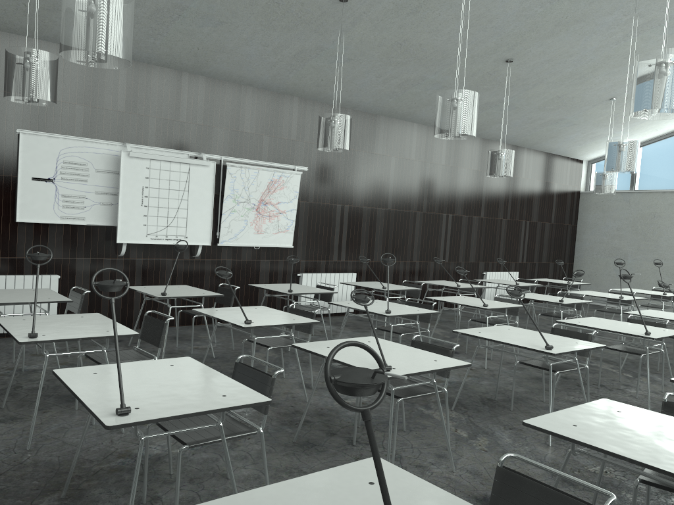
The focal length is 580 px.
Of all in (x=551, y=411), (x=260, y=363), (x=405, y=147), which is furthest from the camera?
(x=405, y=147)

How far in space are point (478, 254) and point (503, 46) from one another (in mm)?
4515

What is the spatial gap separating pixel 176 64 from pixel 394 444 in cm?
557

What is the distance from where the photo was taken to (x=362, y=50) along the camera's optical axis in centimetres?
743

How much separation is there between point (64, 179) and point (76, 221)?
0.49 meters

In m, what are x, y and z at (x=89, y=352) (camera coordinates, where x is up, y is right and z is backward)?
(-0.64, -1.58, -3.74)

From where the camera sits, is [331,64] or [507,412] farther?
[331,64]

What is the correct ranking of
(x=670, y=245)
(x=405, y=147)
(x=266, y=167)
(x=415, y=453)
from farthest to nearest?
(x=670, y=245) → (x=405, y=147) → (x=266, y=167) → (x=415, y=453)

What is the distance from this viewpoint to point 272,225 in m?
8.21

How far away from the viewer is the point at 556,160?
1269 centimetres

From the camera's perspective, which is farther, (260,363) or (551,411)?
(260,363)

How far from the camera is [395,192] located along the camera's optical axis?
978 cm

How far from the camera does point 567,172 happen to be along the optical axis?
12995 millimetres

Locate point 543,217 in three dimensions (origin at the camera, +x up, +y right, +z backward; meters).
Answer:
(0.76, 4.43, -12.54)

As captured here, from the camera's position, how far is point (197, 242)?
739 cm

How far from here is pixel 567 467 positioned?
145 inches

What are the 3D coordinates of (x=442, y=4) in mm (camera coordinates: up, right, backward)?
(2831, 1207, -6668)

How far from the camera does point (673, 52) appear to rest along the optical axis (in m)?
3.53

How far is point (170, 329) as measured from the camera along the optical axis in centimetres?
735

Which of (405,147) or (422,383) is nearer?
(422,383)

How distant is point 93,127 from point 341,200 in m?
3.75

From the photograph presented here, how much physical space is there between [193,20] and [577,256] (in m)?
10.3

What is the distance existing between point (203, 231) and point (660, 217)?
954cm
